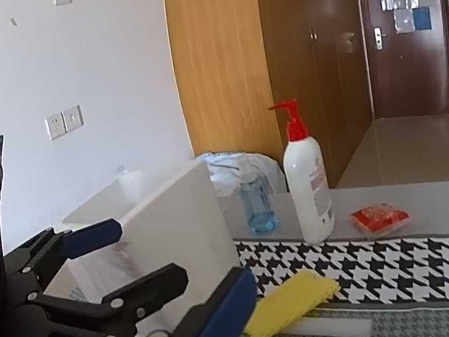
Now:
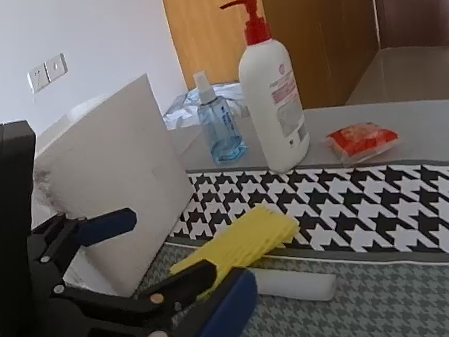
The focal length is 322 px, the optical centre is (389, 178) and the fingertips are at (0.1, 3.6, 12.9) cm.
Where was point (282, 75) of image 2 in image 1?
[317, 166]
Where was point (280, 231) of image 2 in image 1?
[325, 291]
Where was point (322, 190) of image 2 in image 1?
[351, 259]
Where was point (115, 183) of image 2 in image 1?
[181, 250]
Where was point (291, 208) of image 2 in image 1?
[328, 272]
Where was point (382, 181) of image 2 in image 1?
[398, 251]
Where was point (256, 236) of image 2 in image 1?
[305, 295]
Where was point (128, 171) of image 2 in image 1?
[191, 241]
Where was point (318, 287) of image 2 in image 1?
[360, 328]
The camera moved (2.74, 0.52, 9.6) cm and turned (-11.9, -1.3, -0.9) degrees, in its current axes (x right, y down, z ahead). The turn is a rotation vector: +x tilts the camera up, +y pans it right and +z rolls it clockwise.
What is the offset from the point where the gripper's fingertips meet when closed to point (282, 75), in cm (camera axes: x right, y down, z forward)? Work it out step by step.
In image 1: (317, 166)
Lens distortion: too large to triangulate
Estimated depth ≈ 30.9 cm
Right of the camera ≈ -11.1 cm
Down from the camera ≈ -10.7 cm
Offset = (right, down, depth) - fingertips = (-11.1, -10.7, 30.9) - (0.1, 3.6, 12.9) = (-11.2, -14.3, 18.0) cm
Between the fingers? no
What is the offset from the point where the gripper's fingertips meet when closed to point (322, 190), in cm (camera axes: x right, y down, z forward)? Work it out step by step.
In image 1: (351, 259)
Lens distortion: small
Without the rotation = (351, 259) rotated by (11.9, 1.3, 0.9) degrees = (359, 190)
Parallax in x = 359 - 322 = 37 px
Pixels from centre = 359 - 389 = -30 px
Depth = (focal length · move right - pixels from centre · move ahead) / parallax = (322 · 2.74 - (-30) · 9.6) / 37 = (882.28 - (-288)) / 37 = 1170.28 / 37 = 31.6 cm
Right of the camera = (x - centre x) · depth / focal length = (322 - 389) · 31.6 / 322 = -6.6 cm
Down from the camera = (y - centre y) · depth / focal length = (190 - 178) · 31.6 / 322 = 1.2 cm
Offset = (right, down, depth) - fingertips = (-6.6, 1.2, 31.6) - (0.1, 3.6, 12.9) = (-6.7, -2.4, 18.7) cm
Between the fingers? no
